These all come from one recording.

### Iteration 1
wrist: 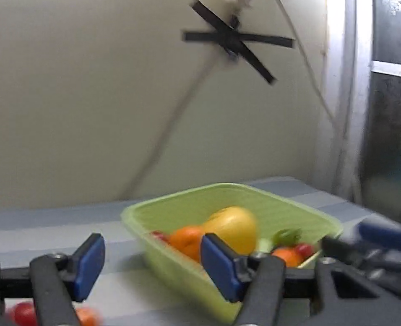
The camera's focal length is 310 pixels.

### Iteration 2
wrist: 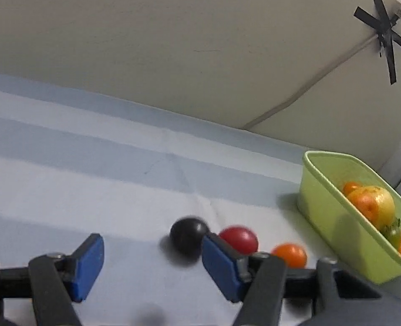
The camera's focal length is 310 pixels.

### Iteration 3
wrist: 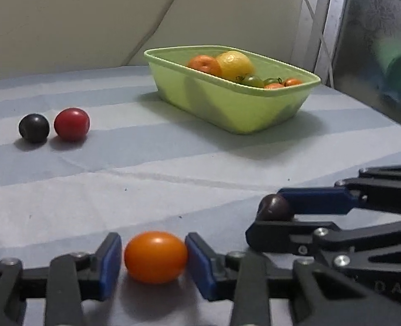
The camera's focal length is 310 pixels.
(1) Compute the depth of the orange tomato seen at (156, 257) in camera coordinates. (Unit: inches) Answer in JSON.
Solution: {"answer_in": 5.1}
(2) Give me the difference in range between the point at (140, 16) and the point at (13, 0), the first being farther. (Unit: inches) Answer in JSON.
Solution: {"answer_in": 5.0}
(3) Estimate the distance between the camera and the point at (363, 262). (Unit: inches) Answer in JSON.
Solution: {"answer_in": 4.4}
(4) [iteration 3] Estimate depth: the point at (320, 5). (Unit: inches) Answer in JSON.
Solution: {"answer_in": 24.5}
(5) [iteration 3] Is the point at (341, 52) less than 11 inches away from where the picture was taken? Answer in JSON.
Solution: {"answer": false}
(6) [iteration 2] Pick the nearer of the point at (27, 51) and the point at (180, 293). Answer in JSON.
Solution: {"answer": "point at (180, 293)"}
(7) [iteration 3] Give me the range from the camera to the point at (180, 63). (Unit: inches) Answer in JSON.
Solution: {"answer_in": 15.3}
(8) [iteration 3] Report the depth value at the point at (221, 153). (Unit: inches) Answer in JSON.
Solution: {"answer_in": 10.6}
